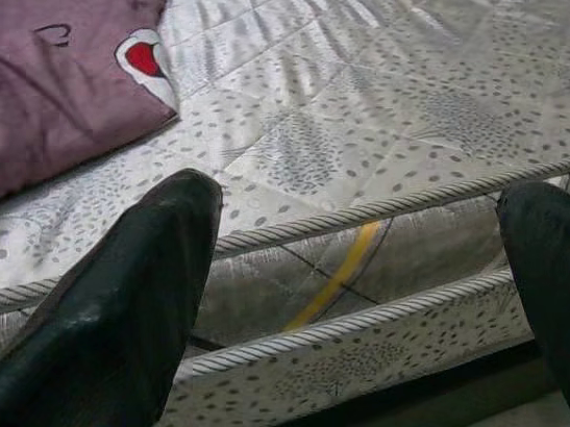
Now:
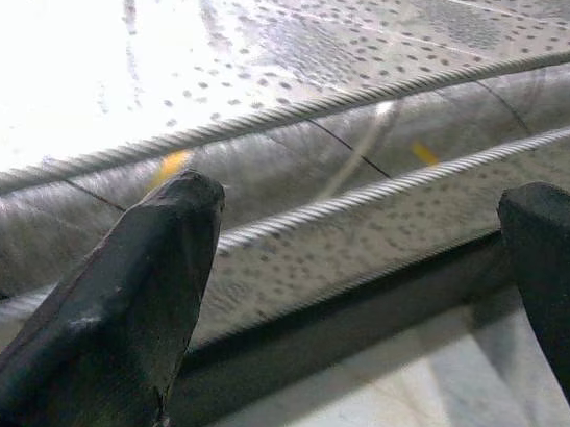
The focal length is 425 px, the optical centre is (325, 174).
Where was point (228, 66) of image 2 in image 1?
[396, 138]
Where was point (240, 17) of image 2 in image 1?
[393, 89]
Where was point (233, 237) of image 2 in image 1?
[411, 304]
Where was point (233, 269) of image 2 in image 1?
[397, 333]
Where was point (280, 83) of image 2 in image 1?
[450, 156]
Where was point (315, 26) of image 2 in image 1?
[467, 98]
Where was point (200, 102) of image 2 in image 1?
[381, 173]
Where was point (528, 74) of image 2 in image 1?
out of view
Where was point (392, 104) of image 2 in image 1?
[561, 180]
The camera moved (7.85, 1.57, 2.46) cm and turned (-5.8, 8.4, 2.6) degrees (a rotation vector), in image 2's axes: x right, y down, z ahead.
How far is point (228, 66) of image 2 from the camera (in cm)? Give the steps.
Same point in image 1: (396, 138)
Lens distortion: small
Without the rotation = (396, 138) rotated by (5.8, -8.4, -2.6) degrees = (331, 93)
Shift in x = 331 - 228 = 103 px
Pixels from centre = 331 - 325 = 6 px
Depth = (focal length * move right - pixels from centre * move ahead) / shift = (425 * 7.85 - 6 * 2.46) / 103 = (3336.25 - 14.76) / 103 = 3321.49 / 103 = 32.2 cm
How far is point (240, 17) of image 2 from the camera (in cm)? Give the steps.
Same point in image 1: (393, 89)
Lens distortion: small
Without the rotation = (393, 89) rotated by (5.8, -8.4, -2.6) degrees = (326, 43)
Shift in x = 326 - 240 = 86 px
Pixels from centre = 326 - 325 = 1 px
Depth = (focal length * move right - pixels from centre * move ahead) / shift = (425 * 7.85 - 1 * 2.46) / 86 = (3336.25 - 2.46) / 86 = 3333.79 / 86 = 38.8 cm
